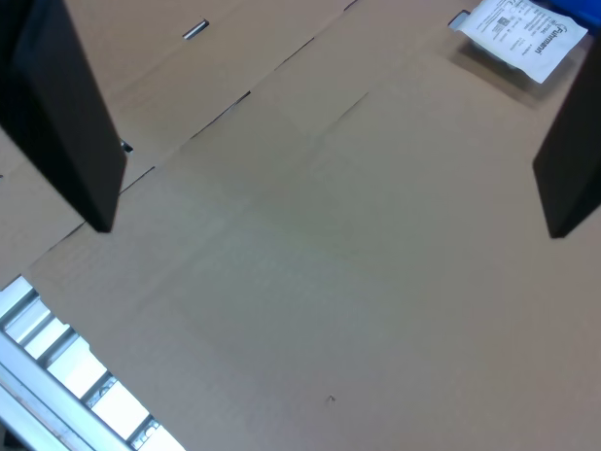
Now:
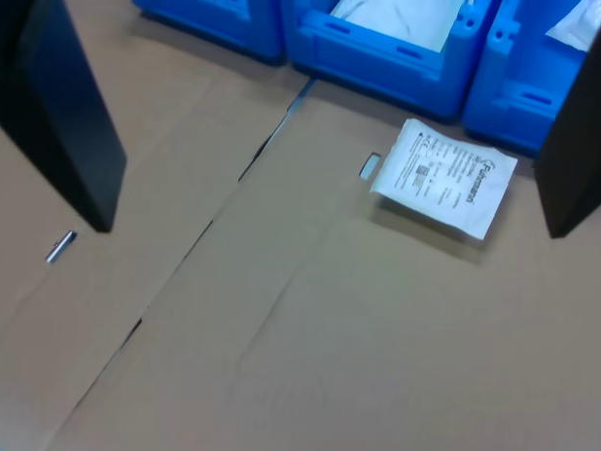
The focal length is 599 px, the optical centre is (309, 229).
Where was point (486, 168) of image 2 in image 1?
[559, 30]
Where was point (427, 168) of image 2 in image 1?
[508, 20]
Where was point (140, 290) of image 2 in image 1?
[252, 72]
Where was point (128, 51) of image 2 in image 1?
out of view
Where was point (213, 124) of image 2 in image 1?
out of view
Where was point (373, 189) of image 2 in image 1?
[458, 28]
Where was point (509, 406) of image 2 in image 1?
[527, 210]
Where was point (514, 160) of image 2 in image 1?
[585, 30]
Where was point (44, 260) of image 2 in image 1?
[181, 37]
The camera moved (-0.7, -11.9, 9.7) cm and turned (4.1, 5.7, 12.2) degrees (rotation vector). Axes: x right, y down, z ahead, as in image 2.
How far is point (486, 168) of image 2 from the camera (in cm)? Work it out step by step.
Same point in image 1: (559, 30)
Lens distortion: small
With the camera's turn undone = (559, 30) rotated by (-4.1, -5.7, -12.2) degrees = (447, 43)
Parallax in y = 43 - 168 = -125 px
Pixels from centre = 43 - 229 = -186 px
Depth = (focal length * move down - pixels from centre * move ahead) / parallax = (599 * (-11.9) - (-186) * 9.7) / (-125) = (-7128.1 - (-1804.2)) / (-125) = -5323.9 / (-125) = 42.6 cm
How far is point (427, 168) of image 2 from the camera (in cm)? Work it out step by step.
Same point in image 1: (508, 20)
Lens distortion: small
With the camera's turn undone = (508, 20) rotated by (-4.1, -5.7, -12.2) degrees = (399, 42)
Parallax in y = 42 - 168 = -126 px
Pixels from centre = 42 - 229 = -187 px
Depth = (focal length * move down - pixels from centre * move ahead) / parallax = (599 * (-11.9) - (-187) * 9.7) / (-126) = (-7128.1 - (-1813.9)) / (-126) = -5314.2 / (-126) = 42.2 cm
